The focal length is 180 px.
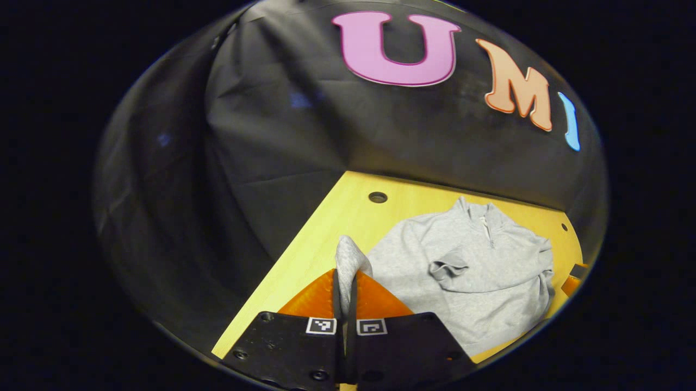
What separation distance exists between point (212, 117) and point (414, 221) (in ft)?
2.080

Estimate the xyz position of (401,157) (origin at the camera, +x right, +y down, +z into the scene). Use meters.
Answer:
(0.155, -0.134, 0.476)

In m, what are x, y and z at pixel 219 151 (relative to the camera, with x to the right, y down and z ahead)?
(-0.400, -0.167, 0.414)

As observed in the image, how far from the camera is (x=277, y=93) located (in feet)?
1.174

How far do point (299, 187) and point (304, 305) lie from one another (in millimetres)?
508

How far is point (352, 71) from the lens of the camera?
31.3 centimetres

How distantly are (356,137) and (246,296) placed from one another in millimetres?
823

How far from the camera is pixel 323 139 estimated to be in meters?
0.475

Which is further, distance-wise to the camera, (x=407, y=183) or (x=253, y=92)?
(x=407, y=183)

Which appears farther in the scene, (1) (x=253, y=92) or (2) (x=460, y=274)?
(1) (x=253, y=92)

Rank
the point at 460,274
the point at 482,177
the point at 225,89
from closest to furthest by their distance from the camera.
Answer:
the point at 460,274 → the point at 225,89 → the point at 482,177

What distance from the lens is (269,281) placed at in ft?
0.803

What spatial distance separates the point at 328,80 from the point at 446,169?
43.4 centimetres

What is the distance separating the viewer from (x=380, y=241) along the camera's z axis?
0.318 meters

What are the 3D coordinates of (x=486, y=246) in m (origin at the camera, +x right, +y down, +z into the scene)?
(0.312, 0.123, 0.287)

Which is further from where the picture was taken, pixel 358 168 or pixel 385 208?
pixel 358 168

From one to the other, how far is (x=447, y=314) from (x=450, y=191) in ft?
1.408

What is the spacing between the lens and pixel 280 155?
0.484 m

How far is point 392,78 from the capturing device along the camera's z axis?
0.309m

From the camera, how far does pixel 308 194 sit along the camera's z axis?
0.579 metres

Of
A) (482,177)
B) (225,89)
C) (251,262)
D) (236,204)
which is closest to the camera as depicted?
(225,89)

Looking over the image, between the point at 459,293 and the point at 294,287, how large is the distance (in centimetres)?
27.3

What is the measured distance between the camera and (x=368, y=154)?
0.496m
